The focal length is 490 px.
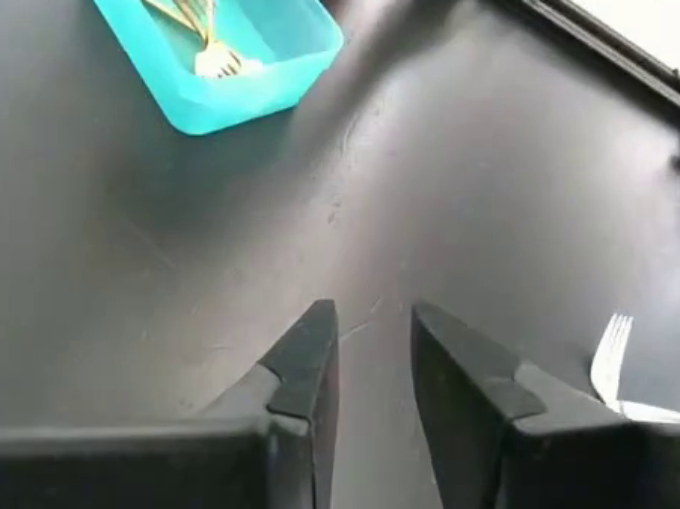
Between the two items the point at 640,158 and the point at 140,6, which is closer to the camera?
the point at 140,6

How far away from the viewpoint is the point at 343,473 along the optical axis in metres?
0.288

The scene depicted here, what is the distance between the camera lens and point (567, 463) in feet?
0.161

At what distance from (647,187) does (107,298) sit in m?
0.553

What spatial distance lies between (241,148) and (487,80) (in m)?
0.291

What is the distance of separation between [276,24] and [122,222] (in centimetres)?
19.8

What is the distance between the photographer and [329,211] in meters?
0.359

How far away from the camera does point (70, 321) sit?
260mm

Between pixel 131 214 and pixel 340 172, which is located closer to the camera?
pixel 131 214

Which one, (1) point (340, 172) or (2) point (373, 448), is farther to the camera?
(1) point (340, 172)

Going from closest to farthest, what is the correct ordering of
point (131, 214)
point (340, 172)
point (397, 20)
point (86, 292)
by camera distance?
point (86, 292)
point (131, 214)
point (340, 172)
point (397, 20)

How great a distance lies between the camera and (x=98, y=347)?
26.1 centimetres

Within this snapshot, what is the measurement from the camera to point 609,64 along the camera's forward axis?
1.986 feet

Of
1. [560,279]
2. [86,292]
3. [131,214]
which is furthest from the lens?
[560,279]

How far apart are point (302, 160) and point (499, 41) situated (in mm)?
321

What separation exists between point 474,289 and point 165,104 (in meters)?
0.263

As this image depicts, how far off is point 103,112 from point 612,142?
52.2 centimetres

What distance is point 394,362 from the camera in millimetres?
331

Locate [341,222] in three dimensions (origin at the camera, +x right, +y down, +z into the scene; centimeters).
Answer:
(0.1, -2.4, 35.9)

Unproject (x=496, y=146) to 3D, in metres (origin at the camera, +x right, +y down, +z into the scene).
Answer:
(0.148, -0.102, 0.469)

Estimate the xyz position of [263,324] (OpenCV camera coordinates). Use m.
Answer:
(-0.048, 0.043, 0.304)

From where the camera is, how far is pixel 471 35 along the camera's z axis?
1.740 ft

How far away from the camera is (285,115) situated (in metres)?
0.379
